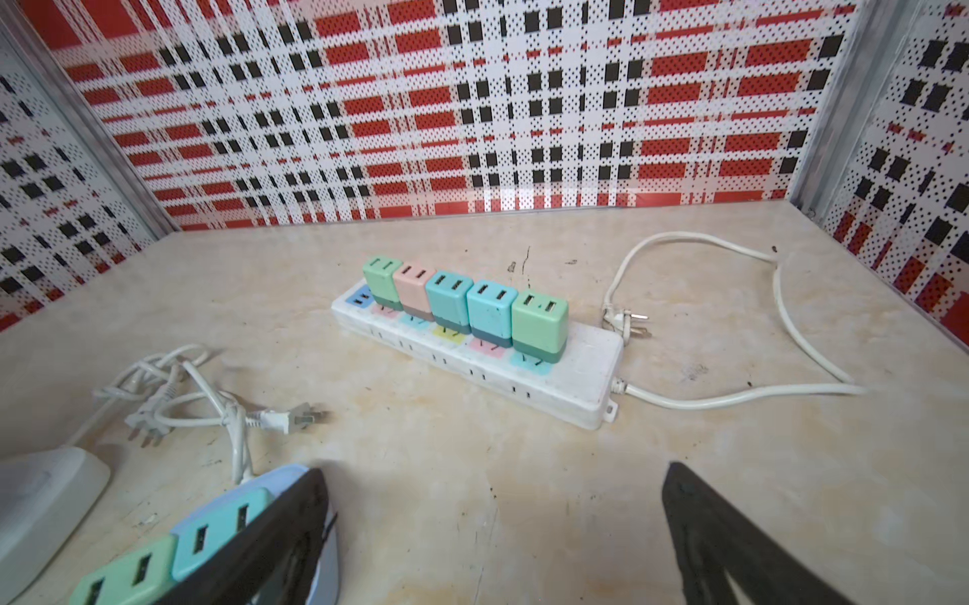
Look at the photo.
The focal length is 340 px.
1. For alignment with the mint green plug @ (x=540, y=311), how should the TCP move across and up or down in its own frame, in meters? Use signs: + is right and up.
0.037, -0.034
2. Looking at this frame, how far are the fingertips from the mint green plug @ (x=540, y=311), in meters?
0.168
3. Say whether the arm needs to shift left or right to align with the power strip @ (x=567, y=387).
right
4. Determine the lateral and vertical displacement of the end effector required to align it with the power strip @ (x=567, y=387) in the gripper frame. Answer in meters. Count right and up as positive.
0.058, -0.083
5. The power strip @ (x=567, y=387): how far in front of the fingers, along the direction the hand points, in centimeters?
13.9
